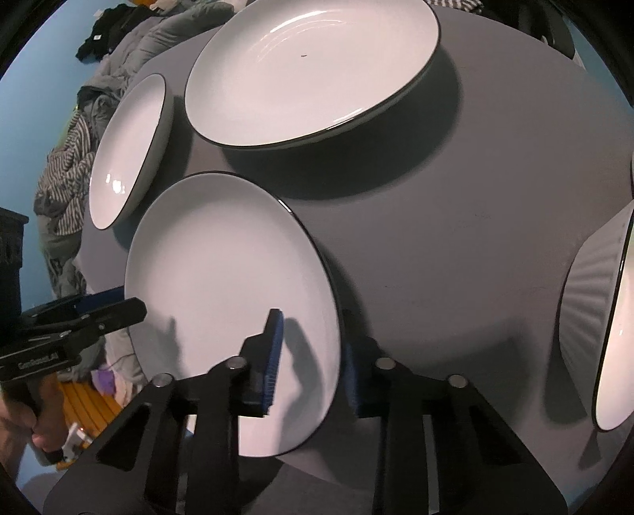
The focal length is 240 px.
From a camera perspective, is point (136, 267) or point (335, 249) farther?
point (136, 267)

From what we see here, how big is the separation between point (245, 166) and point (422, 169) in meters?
0.109

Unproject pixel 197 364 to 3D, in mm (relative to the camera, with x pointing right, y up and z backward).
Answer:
(-85, -84, -164)

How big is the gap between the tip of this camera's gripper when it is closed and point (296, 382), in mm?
36

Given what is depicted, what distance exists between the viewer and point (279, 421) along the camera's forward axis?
12.5cm

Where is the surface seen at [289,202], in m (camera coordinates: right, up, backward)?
(-0.010, 0.031, -0.137)

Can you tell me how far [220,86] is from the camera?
0.488 ft

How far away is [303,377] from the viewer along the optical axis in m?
0.125

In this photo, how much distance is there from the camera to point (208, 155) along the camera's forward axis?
0.165 m

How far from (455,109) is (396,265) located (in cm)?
9.6

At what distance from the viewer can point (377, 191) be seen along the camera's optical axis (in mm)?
119

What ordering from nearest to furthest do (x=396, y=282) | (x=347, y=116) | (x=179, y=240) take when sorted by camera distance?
(x=347, y=116) < (x=396, y=282) < (x=179, y=240)

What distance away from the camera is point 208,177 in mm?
125

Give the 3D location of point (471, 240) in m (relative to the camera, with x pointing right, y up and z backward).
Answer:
(0.081, 0.008, -0.100)

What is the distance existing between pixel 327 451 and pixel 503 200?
187mm

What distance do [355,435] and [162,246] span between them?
18.8 centimetres

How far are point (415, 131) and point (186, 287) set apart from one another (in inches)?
7.16

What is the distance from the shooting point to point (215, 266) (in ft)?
0.503

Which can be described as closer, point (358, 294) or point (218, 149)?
point (358, 294)

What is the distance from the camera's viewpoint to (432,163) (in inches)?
4.22

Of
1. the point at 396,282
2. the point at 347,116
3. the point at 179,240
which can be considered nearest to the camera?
the point at 347,116

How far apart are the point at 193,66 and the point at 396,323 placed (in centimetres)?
23.9

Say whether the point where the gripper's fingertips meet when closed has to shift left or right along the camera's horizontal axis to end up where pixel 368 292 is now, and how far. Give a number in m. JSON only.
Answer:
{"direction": "right", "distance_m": 0.030}

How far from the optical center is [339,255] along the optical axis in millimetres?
127

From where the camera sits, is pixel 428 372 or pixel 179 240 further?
pixel 179 240

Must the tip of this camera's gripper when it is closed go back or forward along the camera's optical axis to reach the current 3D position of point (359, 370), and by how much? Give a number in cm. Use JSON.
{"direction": "back", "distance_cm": 5.4}

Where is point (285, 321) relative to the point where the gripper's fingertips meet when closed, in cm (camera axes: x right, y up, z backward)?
(-1.3, 0.1, -0.4)
